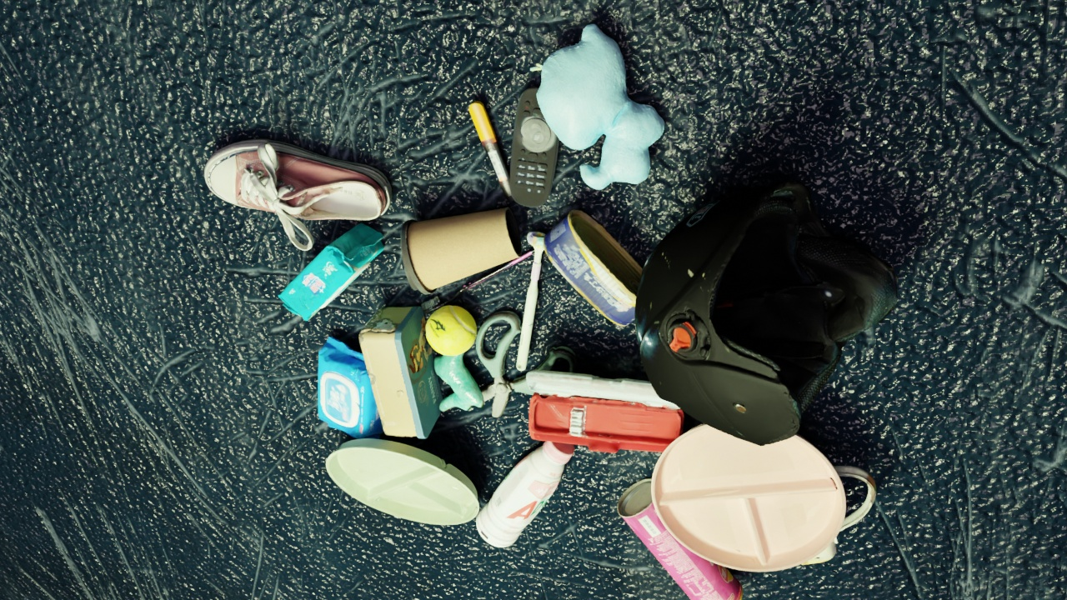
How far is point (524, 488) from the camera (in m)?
1.045
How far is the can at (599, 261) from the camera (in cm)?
88.6
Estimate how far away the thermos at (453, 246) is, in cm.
91.3
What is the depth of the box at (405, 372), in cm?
101.9
